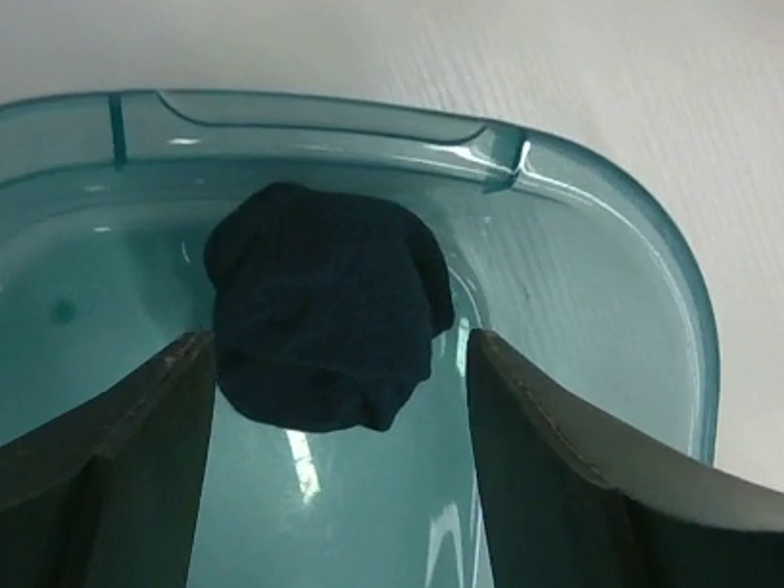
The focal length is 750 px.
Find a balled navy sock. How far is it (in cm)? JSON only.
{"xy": [327, 302], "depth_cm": 22.5}
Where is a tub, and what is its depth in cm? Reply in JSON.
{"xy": [612, 206], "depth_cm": 20.4}
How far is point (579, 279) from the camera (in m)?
0.301
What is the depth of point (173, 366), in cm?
12.2
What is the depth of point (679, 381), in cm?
22.2
